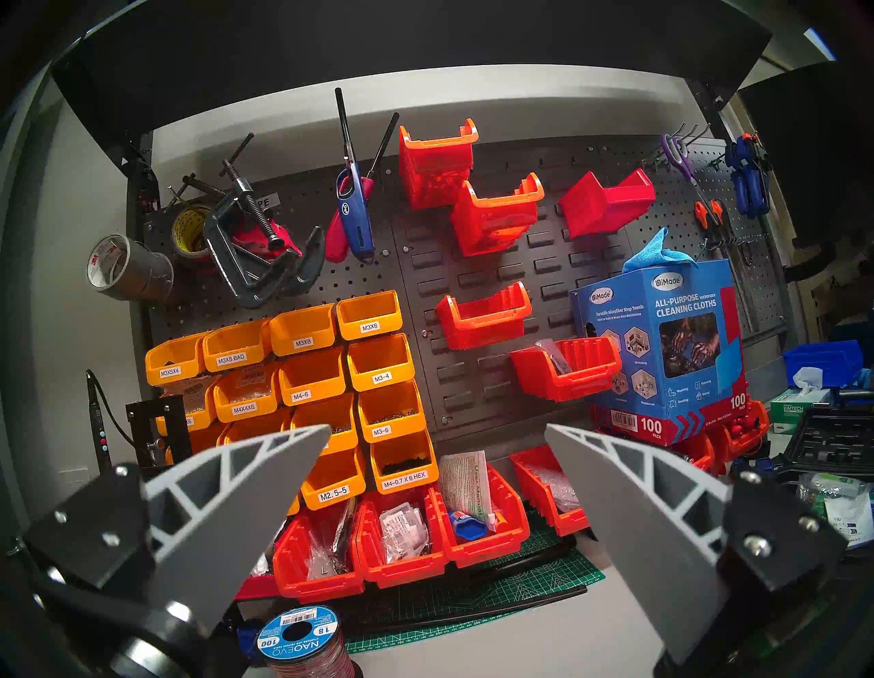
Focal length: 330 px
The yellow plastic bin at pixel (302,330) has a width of 3.8 inches.
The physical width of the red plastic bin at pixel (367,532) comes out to 4.1 inches.
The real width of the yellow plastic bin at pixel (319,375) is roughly 3.7 inches.
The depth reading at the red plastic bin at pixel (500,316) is 16.5 inches.
